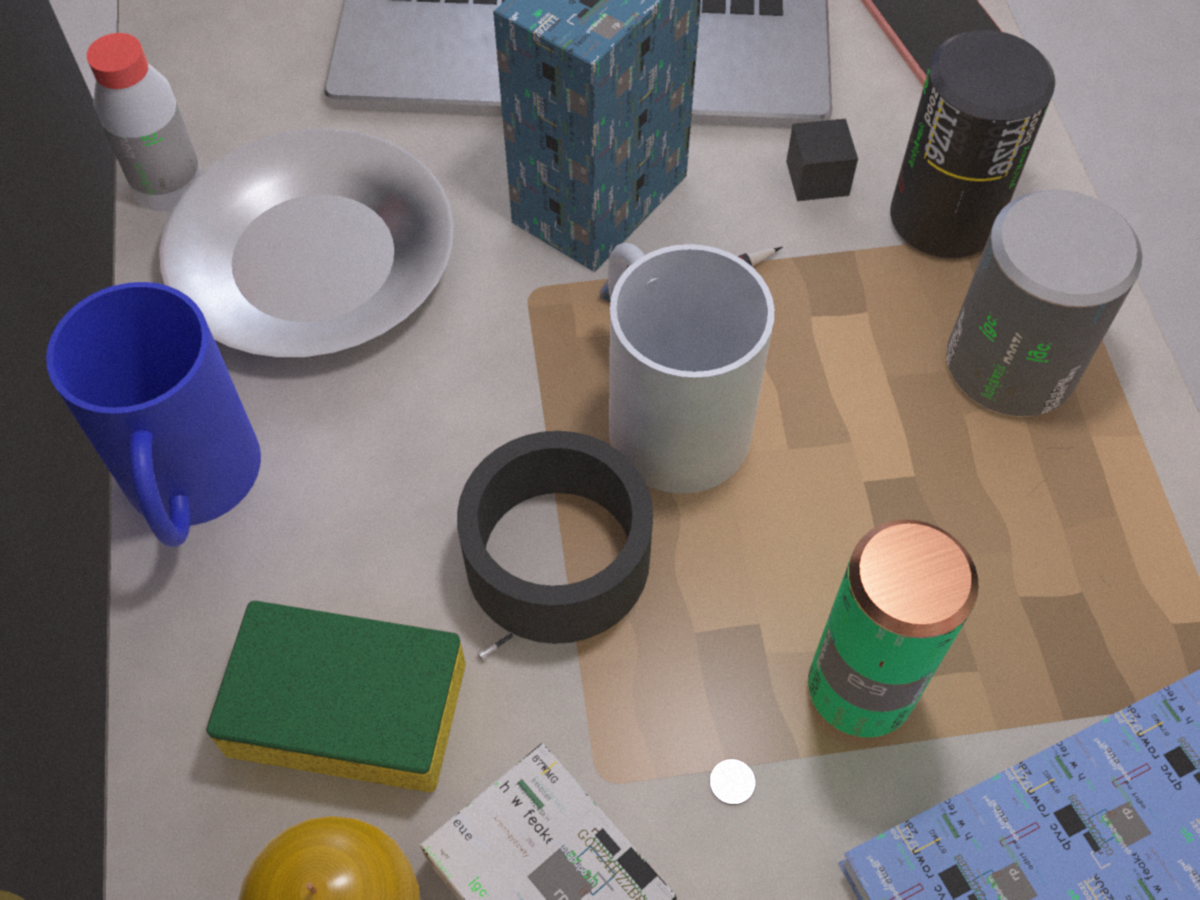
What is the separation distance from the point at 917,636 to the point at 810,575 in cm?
15.8

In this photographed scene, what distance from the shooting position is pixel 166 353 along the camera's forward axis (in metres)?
0.694

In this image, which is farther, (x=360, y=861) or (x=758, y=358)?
(x=758, y=358)

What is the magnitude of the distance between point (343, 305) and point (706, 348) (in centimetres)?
21.4

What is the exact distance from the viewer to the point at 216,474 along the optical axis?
681 millimetres

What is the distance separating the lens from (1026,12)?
6.919ft

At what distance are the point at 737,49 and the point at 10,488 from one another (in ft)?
1.860

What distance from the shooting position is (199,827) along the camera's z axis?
626 millimetres

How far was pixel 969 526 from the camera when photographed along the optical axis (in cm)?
70.6

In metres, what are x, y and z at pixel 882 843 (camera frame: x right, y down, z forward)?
(0.127, 0.177, 0.603)

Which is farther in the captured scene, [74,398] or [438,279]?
[438,279]

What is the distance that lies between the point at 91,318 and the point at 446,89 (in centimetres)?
30.0

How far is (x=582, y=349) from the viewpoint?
0.763m

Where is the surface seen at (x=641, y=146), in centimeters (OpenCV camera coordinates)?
(2.3, -17.0, 74.8)

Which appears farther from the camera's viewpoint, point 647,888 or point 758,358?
point 758,358

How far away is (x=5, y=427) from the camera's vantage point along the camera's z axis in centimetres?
91.3

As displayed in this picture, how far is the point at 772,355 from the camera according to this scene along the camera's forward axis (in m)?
0.761
